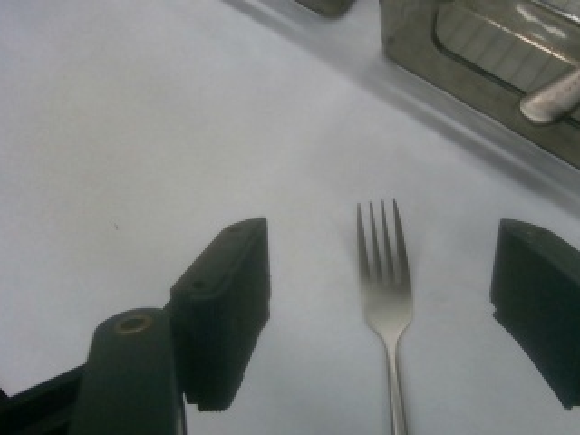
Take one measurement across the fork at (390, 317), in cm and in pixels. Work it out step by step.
True size ~ 2.1 cm
Opposite edges: (367, 320), (412, 316)
Apparent size = sqrt((412 - 367)**2 + (320 - 316)**2) = 45 px
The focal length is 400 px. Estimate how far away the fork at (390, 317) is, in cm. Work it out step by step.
Distance from the camera = focal length * true size / apparent size = 400 * 2.1 / 45 = 18.7 cm
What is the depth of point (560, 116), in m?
0.166
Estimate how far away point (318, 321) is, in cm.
19.0
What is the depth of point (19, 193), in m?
0.226
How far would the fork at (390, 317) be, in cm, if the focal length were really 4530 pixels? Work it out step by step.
Distance from the camera = focal length * true size / apparent size = 4530 * 2.1 / 45 = 211.4 cm
